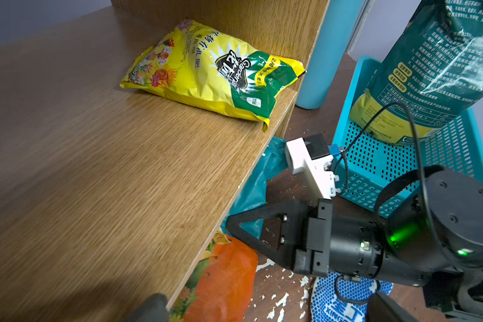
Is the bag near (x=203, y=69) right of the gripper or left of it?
left
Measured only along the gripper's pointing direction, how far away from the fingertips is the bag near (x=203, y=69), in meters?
0.140
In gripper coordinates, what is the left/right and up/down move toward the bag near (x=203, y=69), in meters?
left 0.051, up 0.088
